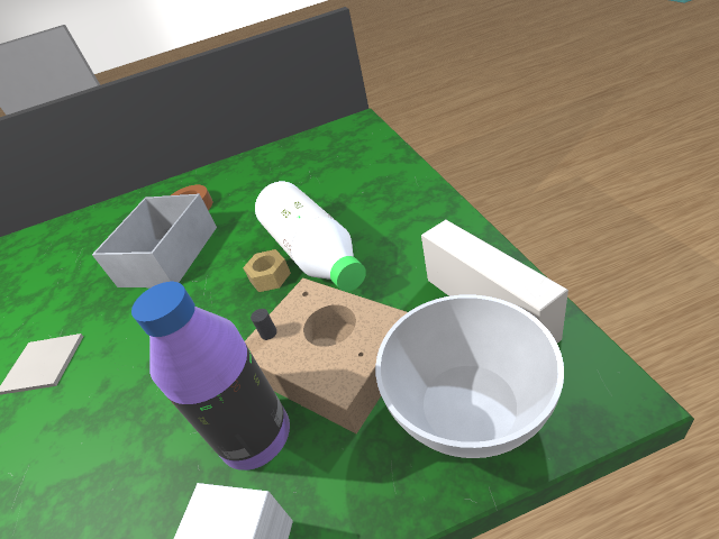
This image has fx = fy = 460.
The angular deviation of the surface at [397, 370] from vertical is 22 deg.
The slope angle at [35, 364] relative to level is 0 deg.
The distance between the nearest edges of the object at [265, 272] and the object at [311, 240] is 0.6 cm.
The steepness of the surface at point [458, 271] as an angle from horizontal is 90 deg.
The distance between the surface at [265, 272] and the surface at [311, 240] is 6.6 cm.
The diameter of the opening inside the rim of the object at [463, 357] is 10.9 cm.
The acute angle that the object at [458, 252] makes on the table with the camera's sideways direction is 56 deg.
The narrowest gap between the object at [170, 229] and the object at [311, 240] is 7.7 cm.
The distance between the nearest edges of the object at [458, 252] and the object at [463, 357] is 0.6 cm.
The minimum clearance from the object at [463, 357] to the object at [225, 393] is 7.6 cm.
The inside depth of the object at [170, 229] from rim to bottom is 4.8 cm.
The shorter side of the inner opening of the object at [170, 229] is 7.4 cm.
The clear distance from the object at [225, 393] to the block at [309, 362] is 0.8 cm.
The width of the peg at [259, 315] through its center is 1.4 cm.
